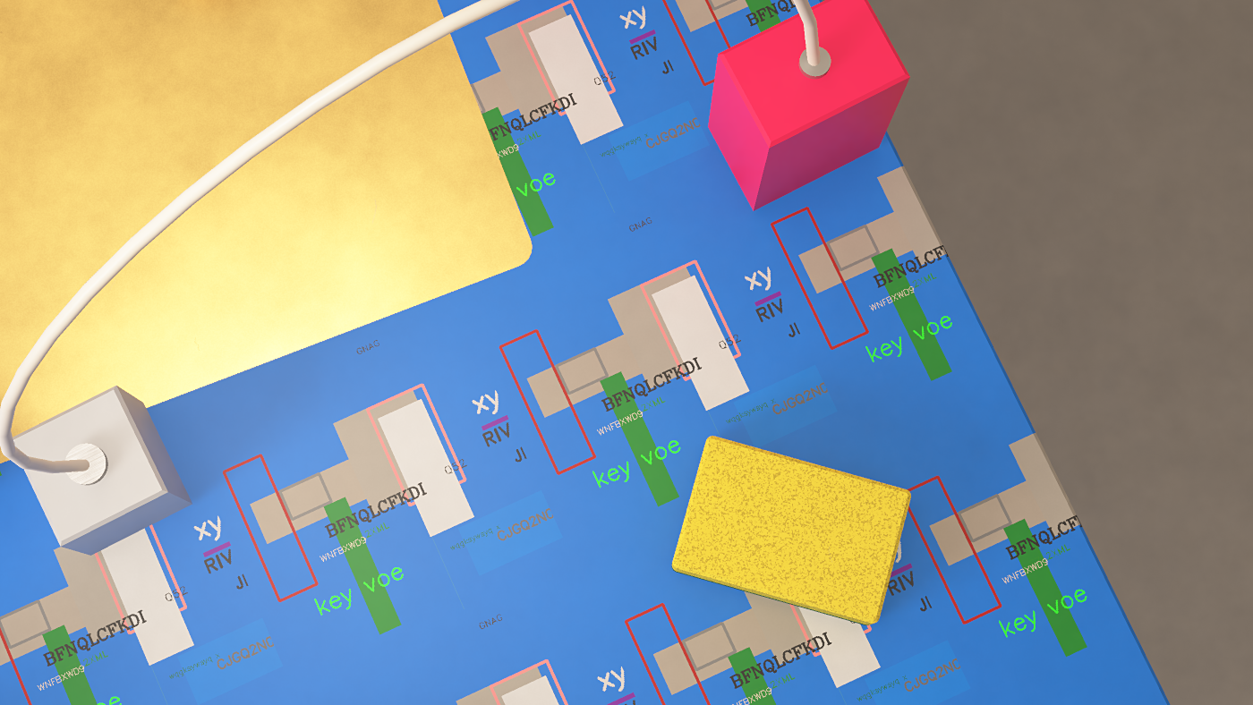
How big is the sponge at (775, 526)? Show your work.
Physical span ~ 11.1 cm
Endpoints: (689, 502), (894, 559)
Span in the image = sqrt((894 - 689)**2 + (559 - 502)**2) = 213 px
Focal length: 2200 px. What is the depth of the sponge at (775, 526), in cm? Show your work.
Distance = focal length * physical span / span in the image = 2200 * 11.1 / 213 = 114.6 cm
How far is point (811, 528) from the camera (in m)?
1.15
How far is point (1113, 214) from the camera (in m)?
2.13
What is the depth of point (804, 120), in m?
1.07
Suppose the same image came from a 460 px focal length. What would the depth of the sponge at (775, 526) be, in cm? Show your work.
Distance = focal length * physical span / span in the image = 460 * 11.1 / 213 = 24.0 cm
